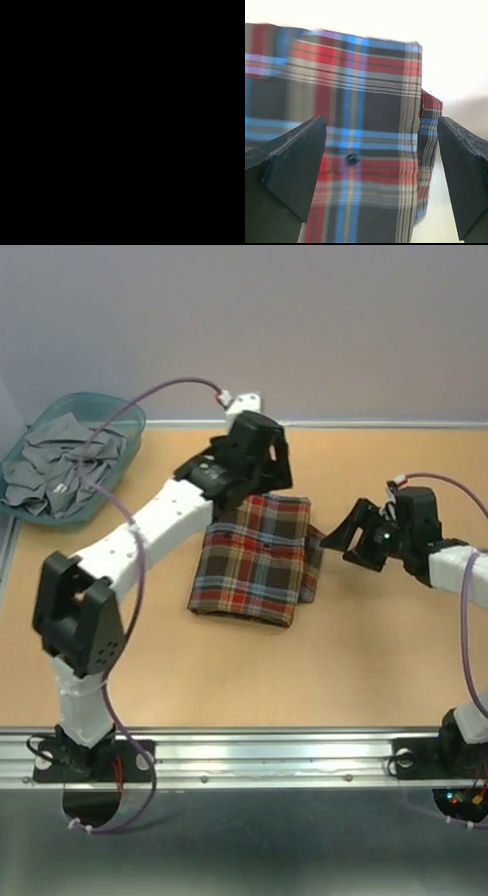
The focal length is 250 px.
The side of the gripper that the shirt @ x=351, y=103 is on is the left.
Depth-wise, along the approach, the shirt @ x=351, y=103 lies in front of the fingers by 9.2 cm.
